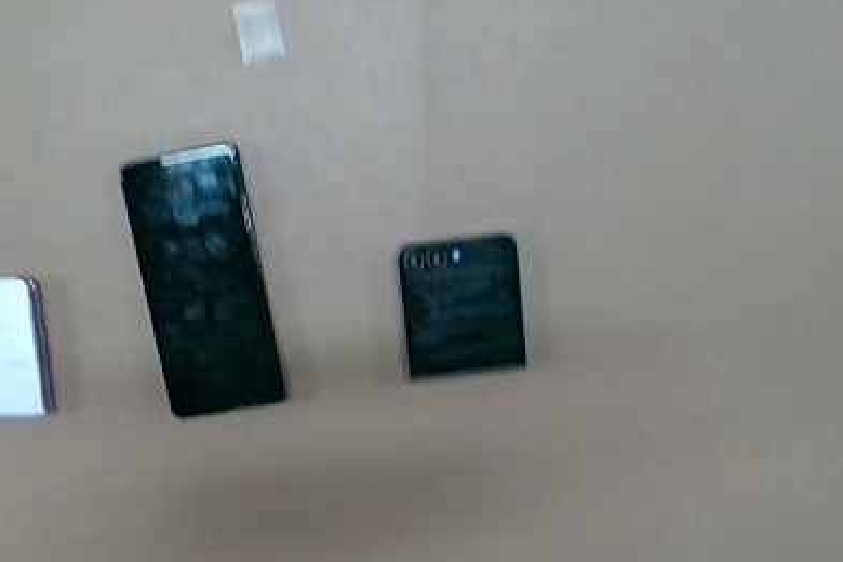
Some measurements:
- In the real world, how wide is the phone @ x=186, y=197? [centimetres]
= 7.0
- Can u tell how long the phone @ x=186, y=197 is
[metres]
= 0.155
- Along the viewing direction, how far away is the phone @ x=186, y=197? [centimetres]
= 48.6
